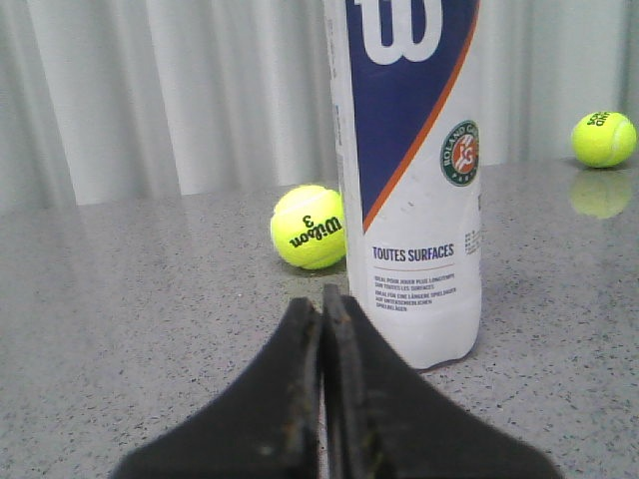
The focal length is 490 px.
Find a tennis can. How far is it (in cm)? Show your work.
Position in the image: (411, 191)
Opposite edges: (340, 185), (479, 184)
Size in the image = √((479 − 340)² + (185 − 184)²) = 139 px
Actual size ≈ 6.7 cm
Depth = focal length × actual size / size in the image = 490 × 6.7 / 139 = 23.6 cm
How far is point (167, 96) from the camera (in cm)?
61.5
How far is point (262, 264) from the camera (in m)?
0.409
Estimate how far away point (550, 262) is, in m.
0.364
